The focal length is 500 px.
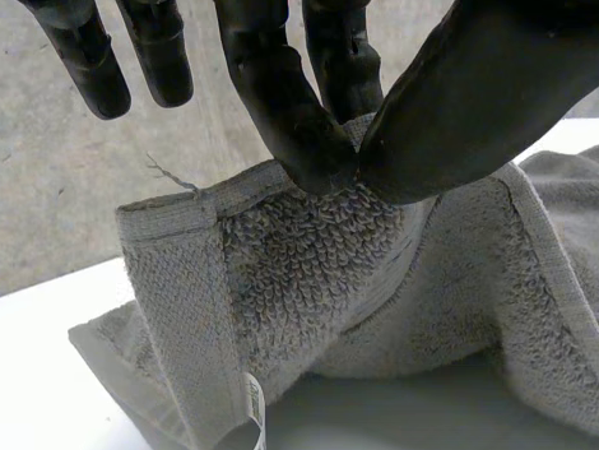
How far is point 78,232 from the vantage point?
2.067ft

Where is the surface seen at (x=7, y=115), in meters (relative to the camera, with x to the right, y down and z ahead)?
(-0.328, -0.122, 0.577)

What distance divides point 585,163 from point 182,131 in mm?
487

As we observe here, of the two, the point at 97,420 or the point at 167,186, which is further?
the point at 167,186

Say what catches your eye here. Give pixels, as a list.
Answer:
- towel [296,282]

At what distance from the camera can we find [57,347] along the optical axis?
0.443 meters

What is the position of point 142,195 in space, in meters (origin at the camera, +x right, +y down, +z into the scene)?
(-0.204, -0.037, 0.660)

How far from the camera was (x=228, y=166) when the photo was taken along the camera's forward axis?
2.324 ft

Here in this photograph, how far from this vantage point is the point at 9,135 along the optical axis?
22.88 inches

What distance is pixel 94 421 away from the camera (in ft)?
1.073

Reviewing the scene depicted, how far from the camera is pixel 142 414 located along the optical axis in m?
0.317

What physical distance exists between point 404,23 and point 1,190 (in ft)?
2.042

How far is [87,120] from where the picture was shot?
0.616m

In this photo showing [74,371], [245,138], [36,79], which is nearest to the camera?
[74,371]

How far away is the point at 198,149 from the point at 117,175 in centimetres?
10.9

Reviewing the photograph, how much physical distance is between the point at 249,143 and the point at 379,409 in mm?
508

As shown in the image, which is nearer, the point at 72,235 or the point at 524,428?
the point at 524,428

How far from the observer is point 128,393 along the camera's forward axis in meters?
0.331
